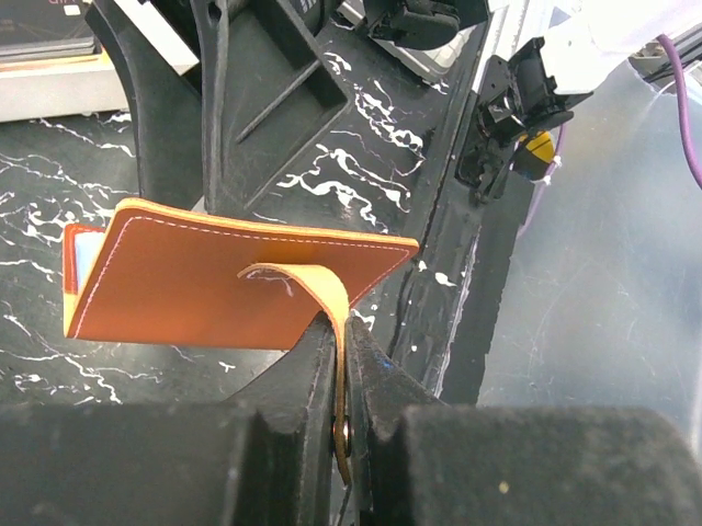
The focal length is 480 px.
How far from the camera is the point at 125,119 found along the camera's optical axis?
470 mm

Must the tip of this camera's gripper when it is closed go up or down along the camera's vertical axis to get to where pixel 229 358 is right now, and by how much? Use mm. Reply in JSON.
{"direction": "down", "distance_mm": 75}

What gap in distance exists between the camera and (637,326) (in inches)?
26.25

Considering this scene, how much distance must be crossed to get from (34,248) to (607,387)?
68.3 centimetres

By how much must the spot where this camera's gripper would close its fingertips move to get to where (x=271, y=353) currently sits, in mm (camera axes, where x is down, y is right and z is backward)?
(73, -77, -332)

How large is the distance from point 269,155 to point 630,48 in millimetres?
395

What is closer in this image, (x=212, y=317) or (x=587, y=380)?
(x=212, y=317)

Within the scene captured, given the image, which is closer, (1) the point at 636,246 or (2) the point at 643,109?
(1) the point at 636,246

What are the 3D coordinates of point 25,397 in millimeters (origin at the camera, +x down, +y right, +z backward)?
(116, -280, -399)

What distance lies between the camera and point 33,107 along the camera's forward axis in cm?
41.9

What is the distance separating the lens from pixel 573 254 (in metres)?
0.647

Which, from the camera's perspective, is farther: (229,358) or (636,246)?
(636,246)

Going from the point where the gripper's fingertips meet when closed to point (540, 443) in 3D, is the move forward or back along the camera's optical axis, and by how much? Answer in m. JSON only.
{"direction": "back", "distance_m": 0.117}

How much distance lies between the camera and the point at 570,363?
24.11 inches

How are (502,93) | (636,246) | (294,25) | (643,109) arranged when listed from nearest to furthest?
(294,25)
(502,93)
(636,246)
(643,109)

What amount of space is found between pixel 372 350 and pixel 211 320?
0.073 meters

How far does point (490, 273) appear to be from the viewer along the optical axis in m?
0.592

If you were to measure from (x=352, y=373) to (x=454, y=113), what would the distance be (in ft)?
1.857

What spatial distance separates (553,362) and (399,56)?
16.97 inches

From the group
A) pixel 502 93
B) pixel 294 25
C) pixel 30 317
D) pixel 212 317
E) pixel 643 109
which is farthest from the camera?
pixel 643 109

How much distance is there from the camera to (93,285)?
12.9cm

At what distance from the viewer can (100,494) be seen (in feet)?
0.097

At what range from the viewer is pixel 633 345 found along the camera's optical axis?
2.158ft

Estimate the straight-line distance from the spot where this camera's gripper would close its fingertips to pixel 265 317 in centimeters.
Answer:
3.2

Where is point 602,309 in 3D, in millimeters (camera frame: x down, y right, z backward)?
(64, 345, -649)

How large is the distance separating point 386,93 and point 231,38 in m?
0.431

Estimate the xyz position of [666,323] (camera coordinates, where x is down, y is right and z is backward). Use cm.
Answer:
(8.9, 46.0, -68.8)
